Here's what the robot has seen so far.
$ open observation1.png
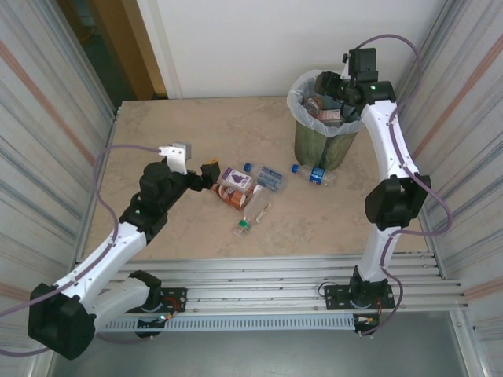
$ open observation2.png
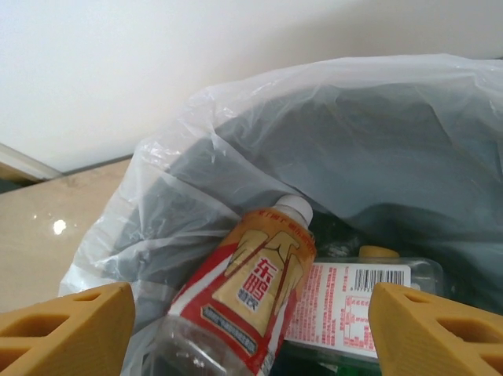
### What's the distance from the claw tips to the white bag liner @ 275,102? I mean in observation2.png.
4.0 in.

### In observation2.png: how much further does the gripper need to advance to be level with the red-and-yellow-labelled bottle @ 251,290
2.1 in.

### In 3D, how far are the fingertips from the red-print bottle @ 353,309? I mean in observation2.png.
4.5 in.

